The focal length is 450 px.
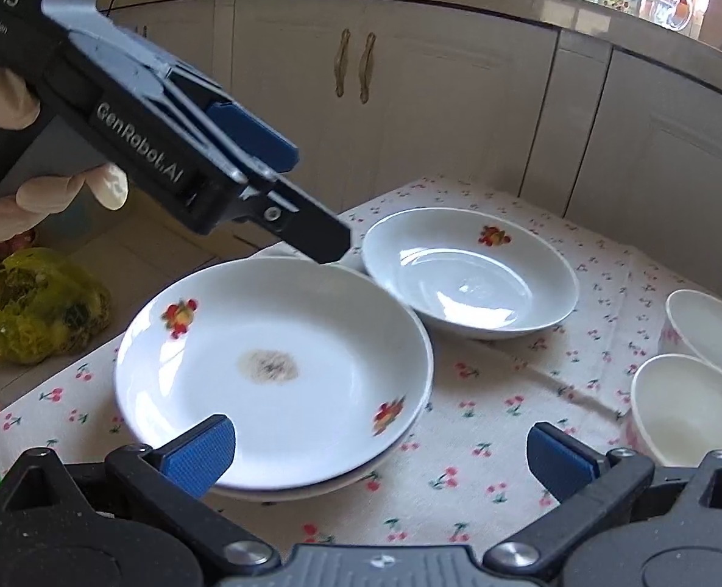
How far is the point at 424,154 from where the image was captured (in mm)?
824

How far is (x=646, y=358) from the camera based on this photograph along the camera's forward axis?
0.33m

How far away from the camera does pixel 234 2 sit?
2.933 ft

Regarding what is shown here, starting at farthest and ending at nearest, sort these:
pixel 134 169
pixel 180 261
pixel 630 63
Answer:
pixel 180 261
pixel 630 63
pixel 134 169

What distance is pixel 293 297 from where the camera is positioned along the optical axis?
0.32 m

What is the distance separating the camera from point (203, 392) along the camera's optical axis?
261 mm

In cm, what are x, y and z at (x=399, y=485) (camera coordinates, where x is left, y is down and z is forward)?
(-2.0, 10.2, 22.6)

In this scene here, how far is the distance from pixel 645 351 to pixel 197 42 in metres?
1.21

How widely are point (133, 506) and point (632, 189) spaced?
75.3 centimetres

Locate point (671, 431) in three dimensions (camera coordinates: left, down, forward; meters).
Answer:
(-0.212, 0.092, 0.248)

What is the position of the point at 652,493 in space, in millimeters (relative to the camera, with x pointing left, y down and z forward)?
(-61, 41, 74)

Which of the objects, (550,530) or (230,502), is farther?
(230,502)

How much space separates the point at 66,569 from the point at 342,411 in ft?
0.73

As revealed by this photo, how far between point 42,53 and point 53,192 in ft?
0.23

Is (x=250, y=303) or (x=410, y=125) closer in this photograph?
(x=250, y=303)

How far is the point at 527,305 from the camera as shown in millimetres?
372

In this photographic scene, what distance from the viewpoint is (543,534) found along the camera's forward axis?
60mm

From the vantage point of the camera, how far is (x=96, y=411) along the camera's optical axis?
0.24 m

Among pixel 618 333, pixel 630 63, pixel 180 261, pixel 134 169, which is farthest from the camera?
pixel 180 261

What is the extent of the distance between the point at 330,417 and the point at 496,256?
0.795 feet

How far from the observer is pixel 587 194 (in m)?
0.67

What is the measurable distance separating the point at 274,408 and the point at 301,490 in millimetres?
78

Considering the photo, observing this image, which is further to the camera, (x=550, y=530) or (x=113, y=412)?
(x=113, y=412)
